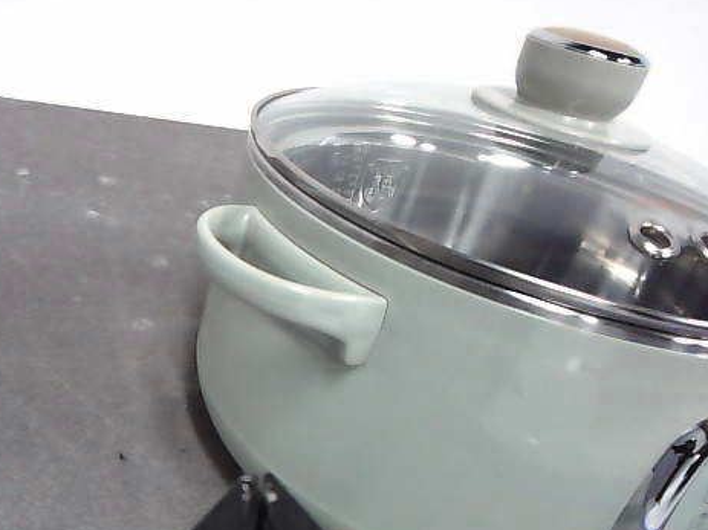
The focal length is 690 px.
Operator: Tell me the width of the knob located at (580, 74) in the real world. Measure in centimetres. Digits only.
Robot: 3.1
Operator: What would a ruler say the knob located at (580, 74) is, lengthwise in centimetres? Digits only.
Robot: 4.5
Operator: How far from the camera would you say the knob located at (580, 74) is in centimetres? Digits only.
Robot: 25.3
